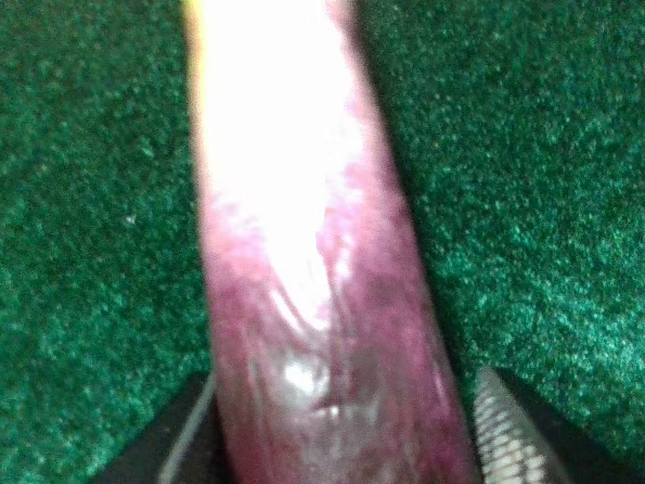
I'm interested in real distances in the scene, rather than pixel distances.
spatial distance pixel [491, 4] to pixel [629, 269]: 62mm.
pixel [541, 238] vs pixel [349, 131] closest: Pixel [349, 131].
pixel [629, 269] depth (from camera): 140mm.
viewer distance to pixel [491, 4]: 135mm.
depth of pixel [42, 356]: 132mm.
depth reading for pixel [242, 214]: 98mm.
